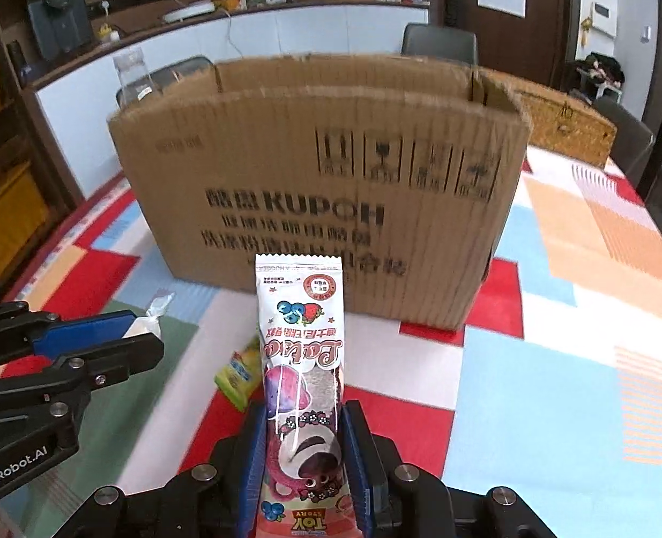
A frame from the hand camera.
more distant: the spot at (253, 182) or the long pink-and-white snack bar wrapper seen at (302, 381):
the spot at (253, 182)
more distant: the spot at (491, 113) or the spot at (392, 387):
the spot at (392, 387)
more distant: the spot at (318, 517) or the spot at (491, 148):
the spot at (491, 148)
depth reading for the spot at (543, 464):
15cm
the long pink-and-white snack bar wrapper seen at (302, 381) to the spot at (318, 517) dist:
5cm
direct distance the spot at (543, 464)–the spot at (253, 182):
24cm
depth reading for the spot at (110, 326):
13cm
